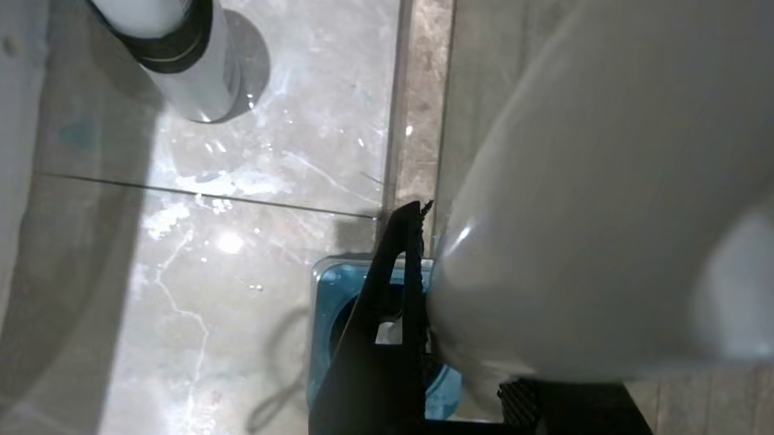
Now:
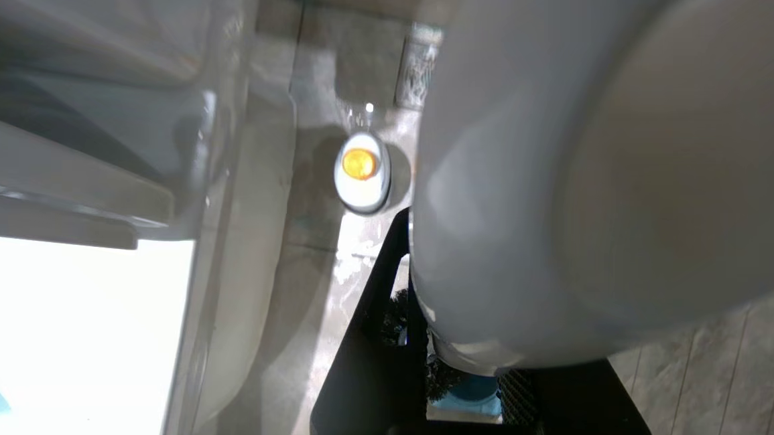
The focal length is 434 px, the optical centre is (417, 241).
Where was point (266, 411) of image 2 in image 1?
out of view
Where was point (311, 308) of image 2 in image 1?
[99, 288]
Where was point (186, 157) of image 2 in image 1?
out of view
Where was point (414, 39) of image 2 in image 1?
out of view
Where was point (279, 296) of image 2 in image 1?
[32, 272]
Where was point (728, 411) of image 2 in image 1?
[714, 375]
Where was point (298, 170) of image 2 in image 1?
[59, 45]
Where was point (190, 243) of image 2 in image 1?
out of view
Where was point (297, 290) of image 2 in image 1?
[69, 259]
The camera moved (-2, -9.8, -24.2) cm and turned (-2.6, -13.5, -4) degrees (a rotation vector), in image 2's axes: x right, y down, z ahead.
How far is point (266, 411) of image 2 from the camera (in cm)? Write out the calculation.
In image 1: out of view, so can't triangulate
Depth by eye ≈ 68.5 cm
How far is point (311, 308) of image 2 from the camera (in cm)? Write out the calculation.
In image 1: (99, 288)
Lens distortion: small
Without the rotation = (99, 288) rotated by (2.6, 13.5, 4) degrees = (234, 247)
Disparity in x = 234 − 311 = -77 px
Pixels from centre = 234 − 417 = -183 px
Depth = (focal length × move right − pixels from centre × move ahead) / disparity = (434 × (-2) − (-183) × (-24.2)) / (-77) = (-868 − 4428.6) / (-77) = -5296.6 / (-77) = 68.8 cm
